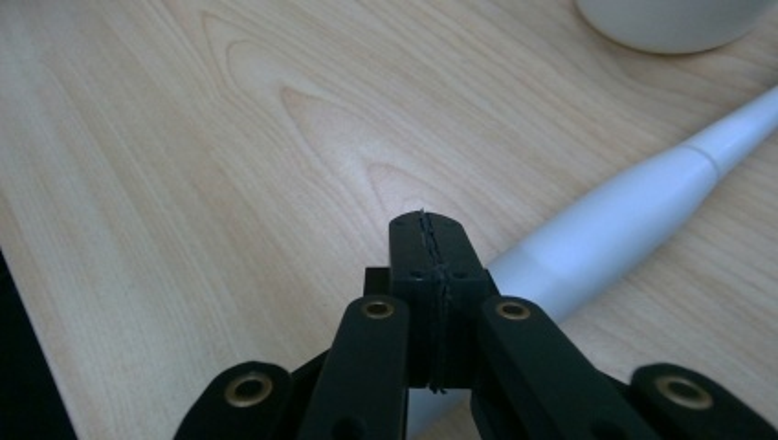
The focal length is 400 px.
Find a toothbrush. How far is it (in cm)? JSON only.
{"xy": [573, 257], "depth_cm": 11.4}
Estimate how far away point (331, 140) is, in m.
0.156
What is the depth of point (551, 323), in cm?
6.7
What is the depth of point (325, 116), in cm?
16.1
